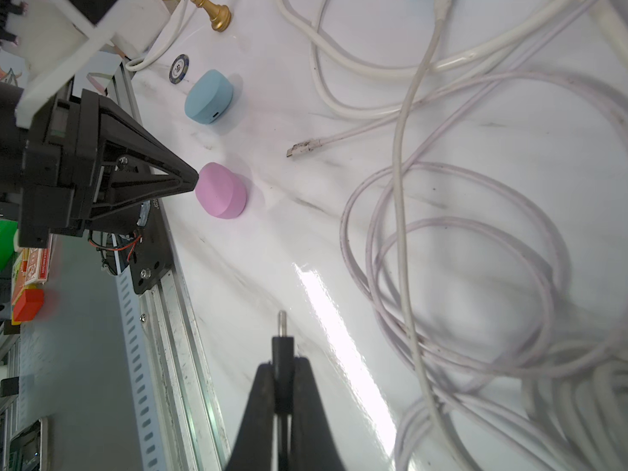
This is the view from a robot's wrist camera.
Query: I'm wondering how far the surface at 306,304 is from the surface at 159,361. Use centimeters. Digits only.
Result: 19.5
Query: I'm wondering how far the surface at 100,166 is from the surface at 372,9. Use centimeters. Digits only.
Result: 23.2
Query: I'm wondering how far the surface at 524,428 is from the surface at 570,426. Use centimeters. Digits only.
Result: 1.7
Query: Estimate the camera's range to the surface at 524,428. Use centimeters. Digits only.
Result: 15.5
